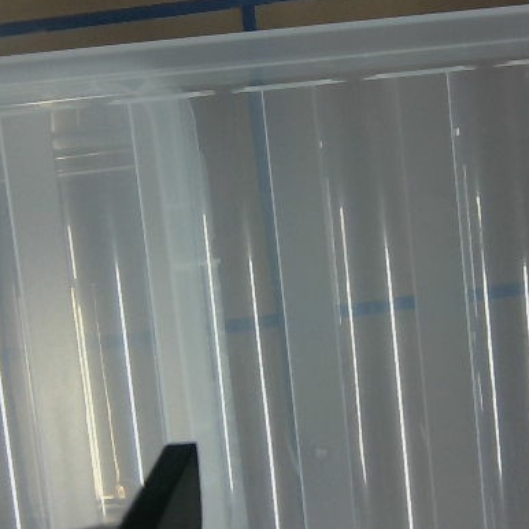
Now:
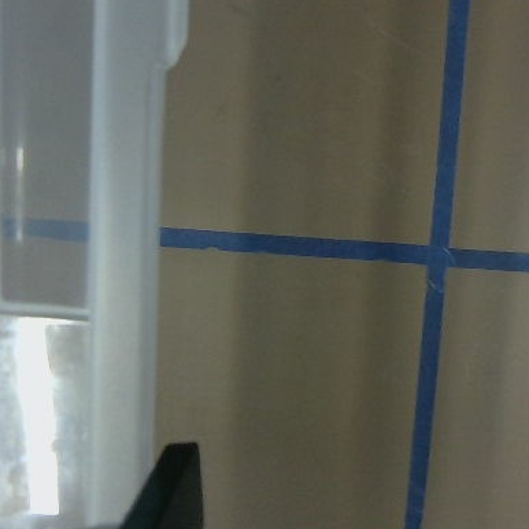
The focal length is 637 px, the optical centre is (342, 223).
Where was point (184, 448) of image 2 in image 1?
on the gripper
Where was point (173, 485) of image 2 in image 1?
on the gripper
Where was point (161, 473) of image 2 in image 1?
on the gripper
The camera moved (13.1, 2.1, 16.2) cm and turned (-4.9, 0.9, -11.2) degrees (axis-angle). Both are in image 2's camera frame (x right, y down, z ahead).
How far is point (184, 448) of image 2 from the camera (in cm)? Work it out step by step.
Same point in image 1: it moves with the camera, so can't triangulate
Depth ≈ 13.9 cm
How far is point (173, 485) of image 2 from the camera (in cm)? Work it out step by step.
Same point in image 1: it moves with the camera, so can't triangulate
Depth ≈ 12.4 cm
